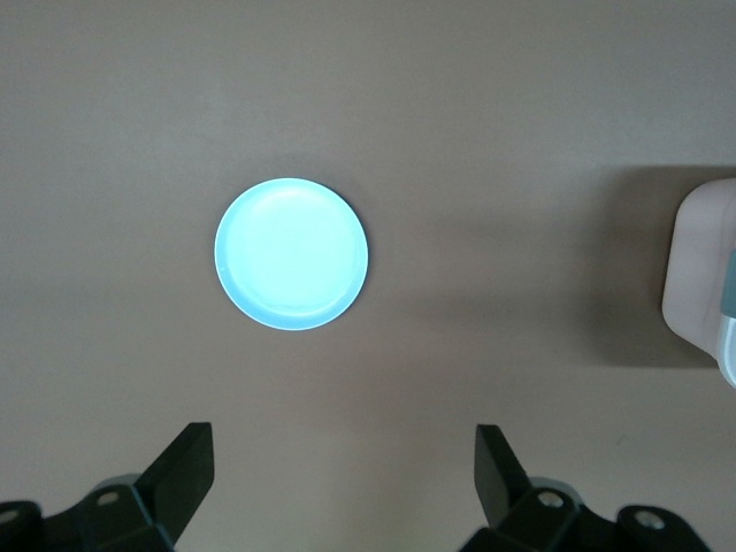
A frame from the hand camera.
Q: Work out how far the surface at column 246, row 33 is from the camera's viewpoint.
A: 50.4 centimetres
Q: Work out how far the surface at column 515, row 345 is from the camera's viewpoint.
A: 58.1 centimetres
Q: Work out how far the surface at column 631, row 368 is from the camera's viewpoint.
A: 58.6 centimetres
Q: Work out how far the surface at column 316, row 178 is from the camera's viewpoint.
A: 53.8 centimetres
